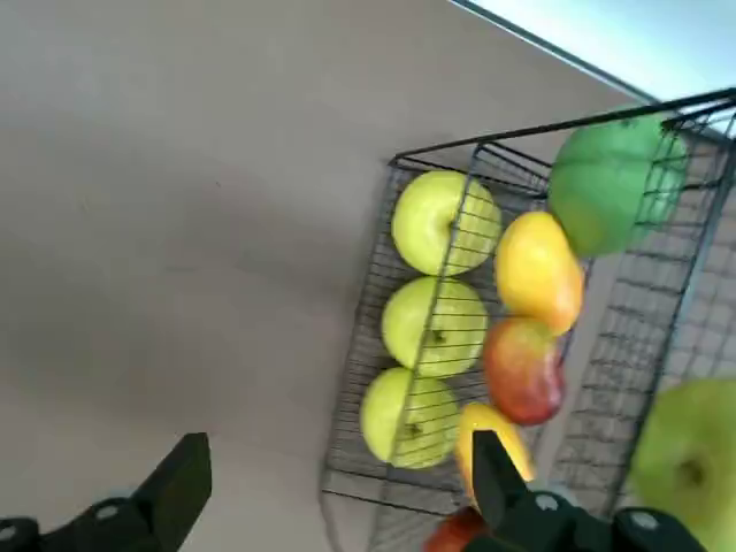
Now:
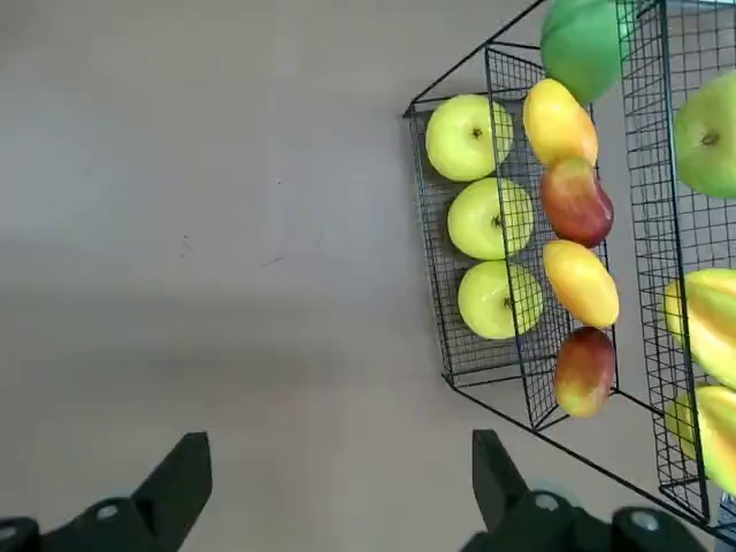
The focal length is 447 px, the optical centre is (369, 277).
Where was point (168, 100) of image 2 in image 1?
[121, 40]
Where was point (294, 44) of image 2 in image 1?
[293, 32]
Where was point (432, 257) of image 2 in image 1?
[360, 334]
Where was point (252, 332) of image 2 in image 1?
[125, 340]
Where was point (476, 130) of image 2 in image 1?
[452, 222]
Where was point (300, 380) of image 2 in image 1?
[161, 411]
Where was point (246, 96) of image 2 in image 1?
[215, 70]
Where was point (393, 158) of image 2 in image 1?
[358, 207]
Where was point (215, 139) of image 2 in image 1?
[160, 107]
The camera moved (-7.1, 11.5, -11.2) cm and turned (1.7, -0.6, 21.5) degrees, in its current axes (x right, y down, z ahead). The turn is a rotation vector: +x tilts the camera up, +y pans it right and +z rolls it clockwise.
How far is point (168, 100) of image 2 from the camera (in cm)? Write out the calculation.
In image 1: (121, 40)
Lens distortion: small
Without the rotation = (121, 40) rotated by (-1.7, 0.6, -21.5) degrees = (64, 162)
Shift in x = 64 - 168 = -104 px
Pixels from centre = 64 - 369 = -305 px
Depth = (focal length × move right - pixels from centre × move ahead) / shift = (447 × (-7.1) - (-305) × (-11.2)) / (-104) = (-3173.7 - 3416) / (-104) = -6589.7 / (-104) = 63.4 cm
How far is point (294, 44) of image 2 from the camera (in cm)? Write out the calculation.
In image 1: (293, 32)
Lens distortion: small
Without the rotation = (293, 32) rotated by (-1.7, 0.6, -21.5) degrees = (218, 92)
Shift in x = 218 - 294 = -76 px
Pixels from centre = 218 - 369 = -151 px
Depth = (focal length × move right - pixels from centre × move ahead) / shift = (447 × (-7.1) - (-151) × (-11.2)) / (-76) = (-3173.7 - 1691.2) / (-76) = -4864.9 / (-76) = 64.0 cm
